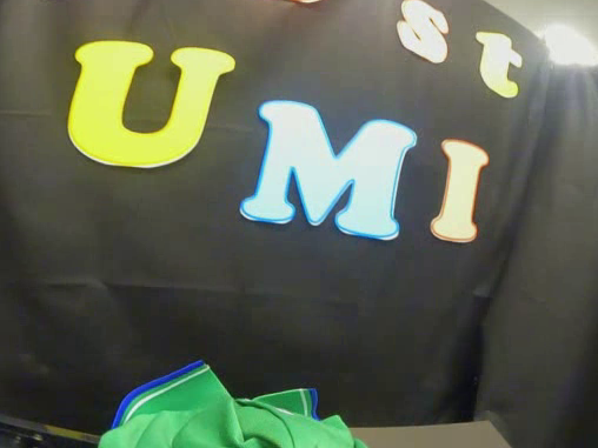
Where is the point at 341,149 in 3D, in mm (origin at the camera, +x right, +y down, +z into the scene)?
(95, -196, 862)

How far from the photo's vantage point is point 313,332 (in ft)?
2.945

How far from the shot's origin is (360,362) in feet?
3.112

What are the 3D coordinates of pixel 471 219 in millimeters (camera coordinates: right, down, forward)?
(467, -33, 987)

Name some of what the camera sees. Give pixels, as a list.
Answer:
- green garment [190,447]

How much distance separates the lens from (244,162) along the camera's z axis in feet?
2.673

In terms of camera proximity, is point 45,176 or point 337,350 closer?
point 45,176

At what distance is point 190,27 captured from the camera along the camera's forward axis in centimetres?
72.1

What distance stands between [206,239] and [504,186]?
83.1 cm

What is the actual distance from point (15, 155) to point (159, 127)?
312mm

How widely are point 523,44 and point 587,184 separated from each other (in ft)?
1.889

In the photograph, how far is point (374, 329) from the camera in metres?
0.946

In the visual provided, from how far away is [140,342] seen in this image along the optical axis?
77.9 centimetres

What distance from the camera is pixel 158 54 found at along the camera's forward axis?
713 millimetres

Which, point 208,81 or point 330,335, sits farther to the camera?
point 330,335

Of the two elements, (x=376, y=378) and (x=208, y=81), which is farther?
(x=376, y=378)

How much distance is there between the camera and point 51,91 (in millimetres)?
630

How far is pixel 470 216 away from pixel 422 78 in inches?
17.52
